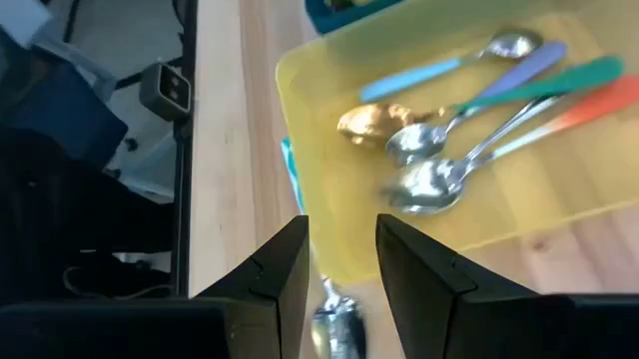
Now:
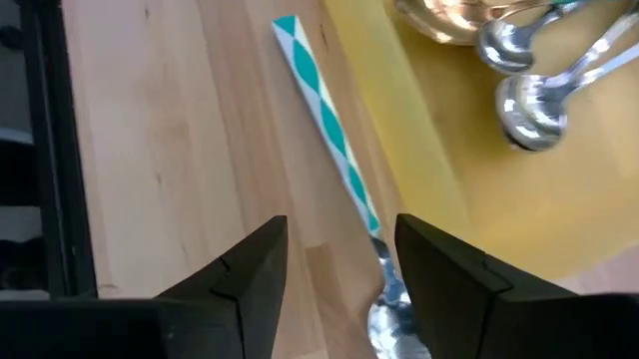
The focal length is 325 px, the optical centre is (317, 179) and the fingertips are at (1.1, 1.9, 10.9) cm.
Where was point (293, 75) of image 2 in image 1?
[287, 170]
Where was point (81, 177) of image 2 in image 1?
[189, 228]
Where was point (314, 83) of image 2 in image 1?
[295, 174]
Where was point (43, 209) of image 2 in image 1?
[172, 252]
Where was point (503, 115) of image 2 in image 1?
[403, 189]
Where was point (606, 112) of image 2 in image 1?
[508, 180]
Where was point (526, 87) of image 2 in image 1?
[431, 167]
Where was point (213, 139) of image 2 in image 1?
[247, 207]
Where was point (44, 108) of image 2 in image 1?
[179, 187]
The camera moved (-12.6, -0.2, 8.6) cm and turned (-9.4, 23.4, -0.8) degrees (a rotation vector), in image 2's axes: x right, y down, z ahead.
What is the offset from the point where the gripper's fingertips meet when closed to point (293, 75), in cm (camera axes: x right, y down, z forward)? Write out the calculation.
Match in image 1: (287, 170)
Lens distortion: small
Corrected for the turn = (287, 170) rotated by (9.4, -23.4, 0.8) degrees = (137, 109)
Disparity in x = 137 - 293 = -156 px
Pixels from centre = 137 - 317 = -180 px
Depth = (focal length * move right - pixels from centre * move ahead) / disparity = (325 * (-12.6) - (-180) * 8.6) / (-156) = (-4095 - (-1548)) / (-156) = -2547 / (-156) = 16.3 cm
Right of the camera = (x - centre x) * depth / focal length = (293 - 317) * 16.3 / 325 = -1.2 cm
Down from the camera = (y - centre y) * depth / focal length = (75 - 179) * 16.3 / 325 = -5.2 cm
Offset = (right, down, depth) - fingertips = (-1.2, -5.2, 16.3) - (1.1, 1.9, 10.9) = (-2.3, -7.1, 5.4) cm
Is that point where the fingertips would close? no
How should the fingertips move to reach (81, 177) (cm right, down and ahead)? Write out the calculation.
Match in image 1: (189, 228)
Lens distortion: small
Corrected for the turn = (189, 228) rotated by (9.4, -23.4, 0.8) degrees = (-4, 177)
Disparity in x = -4 - 81 = -85 px
Pixels from centre = -4 - 317 = -321 px
Depth = (focal length * move right - pixels from centre * move ahead) / disparity = (325 * (-12.6) - (-321) * 8.6) / (-85) = (-4095 - (-2760.6)) / (-85) = -1334.4 / (-85) = 15.7 cm
Right of the camera = (x - centre x) * depth / focal length = (81 - 317) * 15.7 / 325 = -11.4 cm
Down from the camera = (y - centre y) * depth / focal length = (177 - 179) * 15.7 / 325 = -0.1 cm
Offset = (right, down, depth) - fingertips = (-11.4, -0.1, 15.7) - (1.1, 1.9, 10.9) = (-12.5, -2.0, 4.8) cm
Is that point where the fingertips would close? no
